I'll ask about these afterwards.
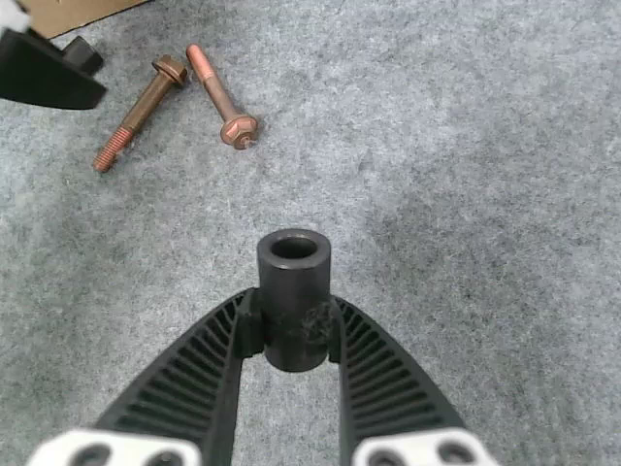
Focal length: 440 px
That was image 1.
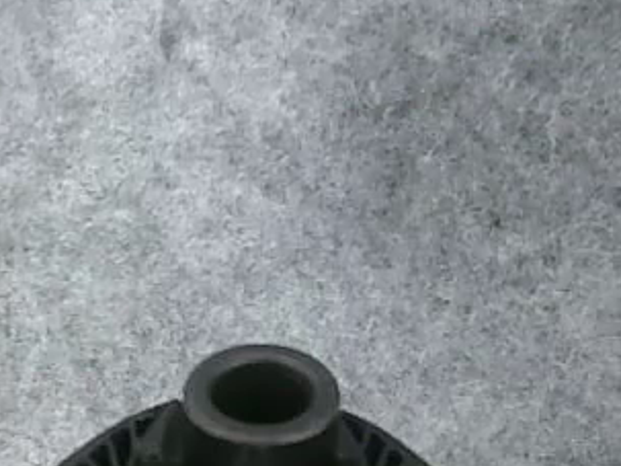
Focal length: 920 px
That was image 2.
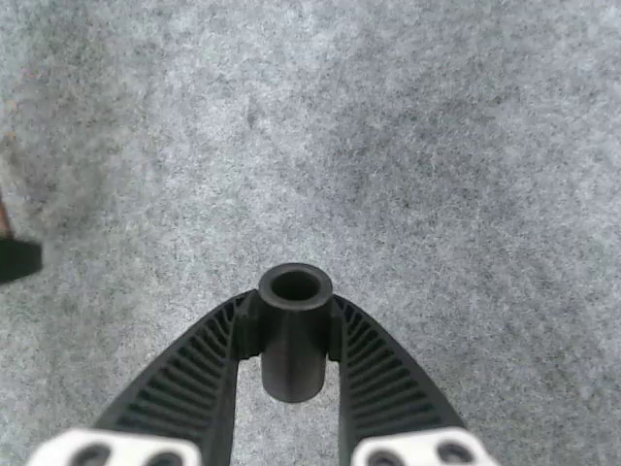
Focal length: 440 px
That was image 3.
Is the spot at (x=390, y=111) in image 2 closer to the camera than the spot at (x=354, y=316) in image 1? no
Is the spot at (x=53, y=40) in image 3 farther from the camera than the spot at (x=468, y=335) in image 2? yes
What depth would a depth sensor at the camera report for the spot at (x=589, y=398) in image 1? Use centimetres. 18.6
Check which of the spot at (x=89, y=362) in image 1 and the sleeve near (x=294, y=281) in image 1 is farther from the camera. spot at (x=89, y=362) in image 1
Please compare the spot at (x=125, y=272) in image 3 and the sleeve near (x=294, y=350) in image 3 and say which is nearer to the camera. sleeve near (x=294, y=350) in image 3
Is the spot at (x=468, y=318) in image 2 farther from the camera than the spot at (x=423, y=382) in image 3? yes
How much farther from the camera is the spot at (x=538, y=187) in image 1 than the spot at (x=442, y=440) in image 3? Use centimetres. 13.9
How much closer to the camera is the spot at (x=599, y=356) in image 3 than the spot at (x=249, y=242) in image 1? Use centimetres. 4.8
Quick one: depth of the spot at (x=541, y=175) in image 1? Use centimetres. 21.5
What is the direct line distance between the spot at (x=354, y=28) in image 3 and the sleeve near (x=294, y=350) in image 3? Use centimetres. 14.8
